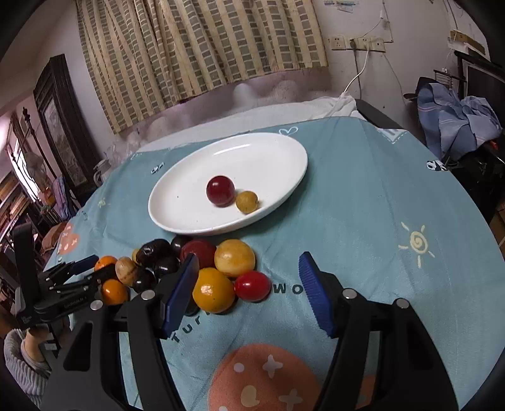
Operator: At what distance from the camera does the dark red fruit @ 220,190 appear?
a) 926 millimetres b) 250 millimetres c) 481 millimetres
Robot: b
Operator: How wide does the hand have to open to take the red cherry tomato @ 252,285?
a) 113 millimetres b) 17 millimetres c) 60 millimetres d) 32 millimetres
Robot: d
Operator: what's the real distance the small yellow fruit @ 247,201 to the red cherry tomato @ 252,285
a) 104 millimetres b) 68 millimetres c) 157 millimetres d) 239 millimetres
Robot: a
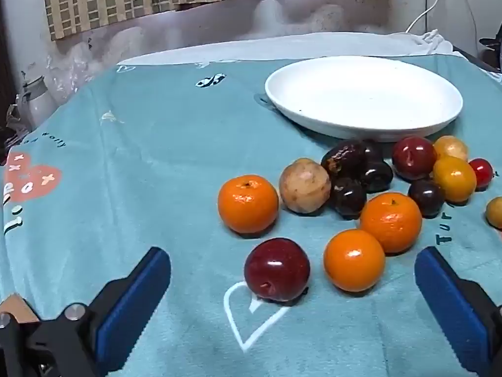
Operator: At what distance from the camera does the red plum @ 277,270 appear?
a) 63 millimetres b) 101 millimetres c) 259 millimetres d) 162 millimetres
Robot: d
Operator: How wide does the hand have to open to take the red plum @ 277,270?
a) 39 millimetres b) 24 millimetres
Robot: a
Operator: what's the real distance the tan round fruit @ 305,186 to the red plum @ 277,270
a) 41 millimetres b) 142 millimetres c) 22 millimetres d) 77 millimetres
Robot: d
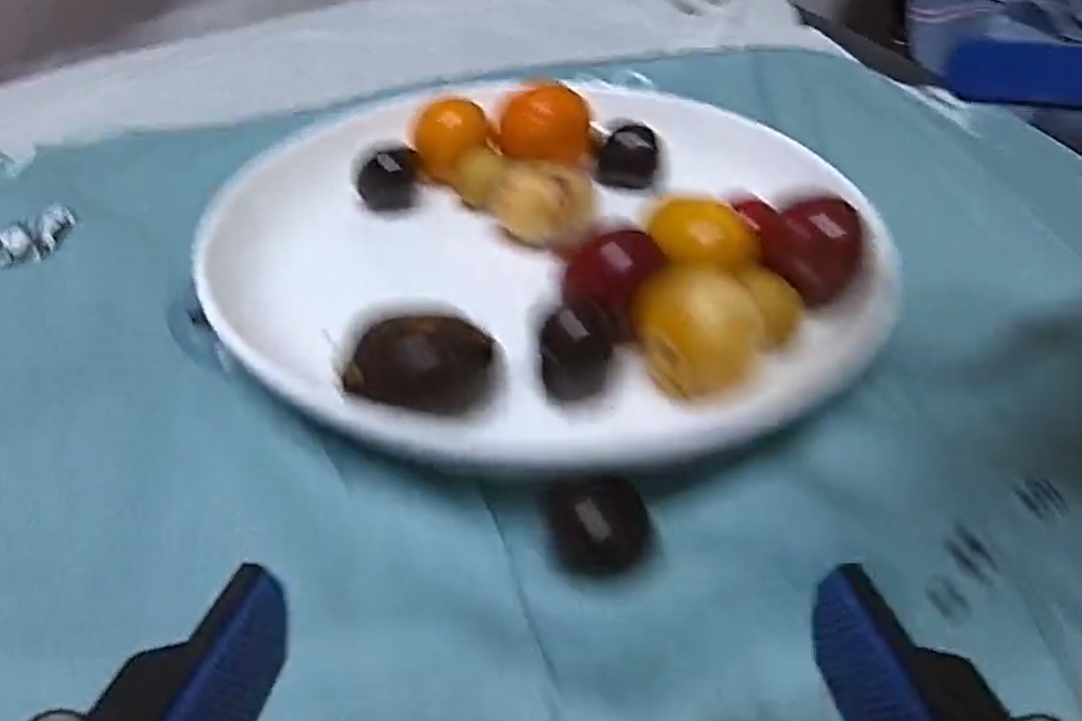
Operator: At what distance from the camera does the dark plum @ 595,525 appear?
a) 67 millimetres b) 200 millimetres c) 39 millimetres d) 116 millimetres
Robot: b
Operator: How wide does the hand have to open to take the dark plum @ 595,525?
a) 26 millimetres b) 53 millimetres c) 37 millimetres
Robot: a
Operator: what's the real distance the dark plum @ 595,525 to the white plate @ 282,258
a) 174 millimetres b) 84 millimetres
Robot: a
